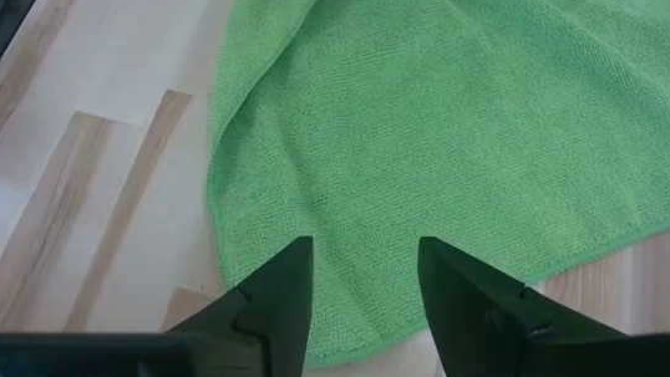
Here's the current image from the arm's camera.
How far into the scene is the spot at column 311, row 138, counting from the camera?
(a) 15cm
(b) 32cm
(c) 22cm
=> c
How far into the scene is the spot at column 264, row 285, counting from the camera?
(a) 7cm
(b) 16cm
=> a
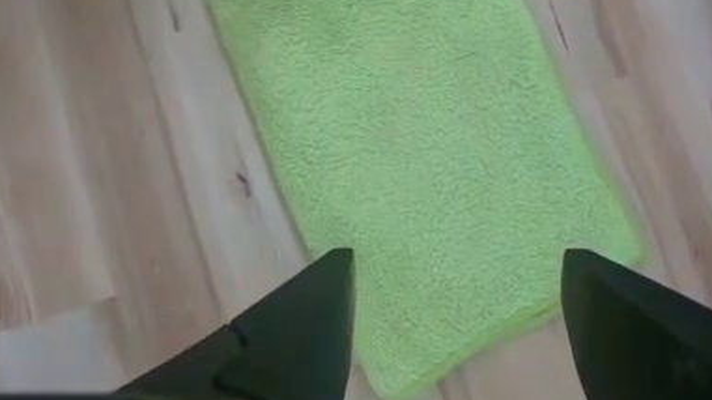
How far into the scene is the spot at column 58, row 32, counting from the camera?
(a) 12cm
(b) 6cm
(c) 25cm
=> c
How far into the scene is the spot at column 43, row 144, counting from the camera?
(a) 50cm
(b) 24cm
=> b
